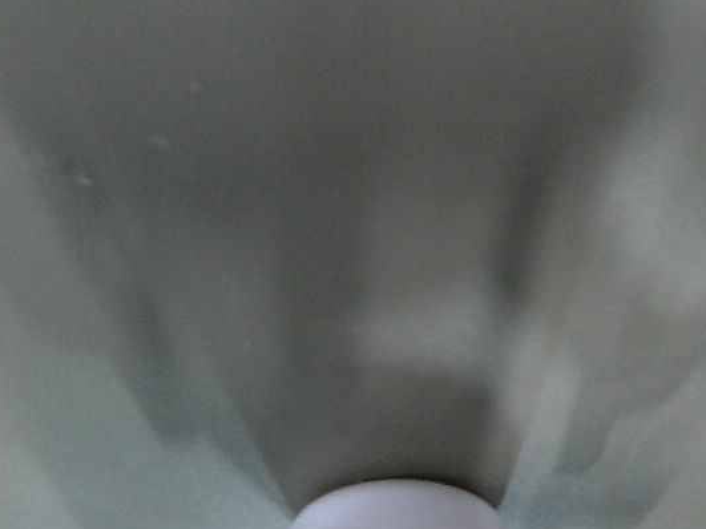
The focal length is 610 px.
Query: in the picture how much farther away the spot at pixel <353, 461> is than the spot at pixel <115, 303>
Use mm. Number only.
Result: 40
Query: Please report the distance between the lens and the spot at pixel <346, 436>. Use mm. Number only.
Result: 140
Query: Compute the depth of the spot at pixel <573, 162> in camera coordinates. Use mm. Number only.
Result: 86
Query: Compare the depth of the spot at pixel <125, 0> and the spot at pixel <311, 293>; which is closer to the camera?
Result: spot at pixel <125, 0>
